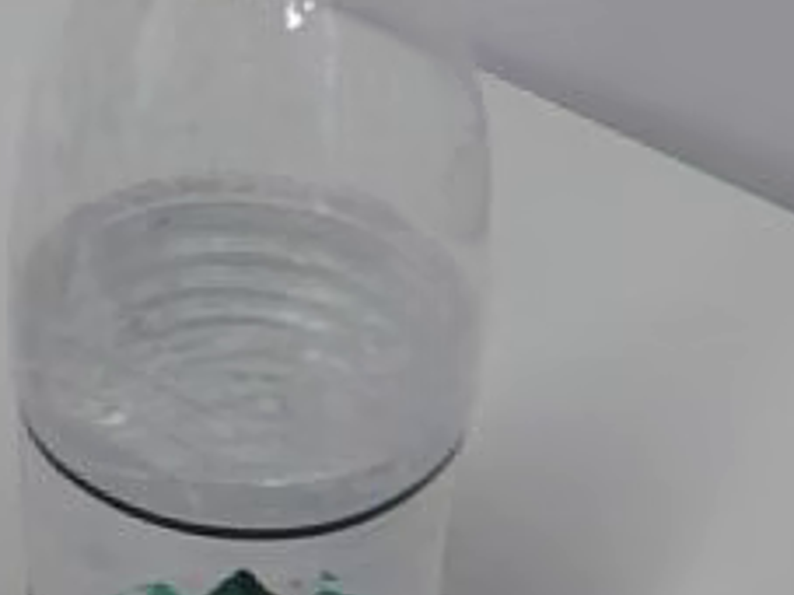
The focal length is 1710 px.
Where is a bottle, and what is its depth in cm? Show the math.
Location: (253, 176)
Opposite edges: (15, 301), (475, 337)
Span in pixels = √((475 - 15)² + (337 - 301)²) = 461 px
True span ≈ 5.8 cm
Distance = focal length × true span / span in pixels = 1710 × 5.8 / 461 = 21.5 cm
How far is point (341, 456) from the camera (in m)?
0.209
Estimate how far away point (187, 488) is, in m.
0.208
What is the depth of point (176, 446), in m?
0.206
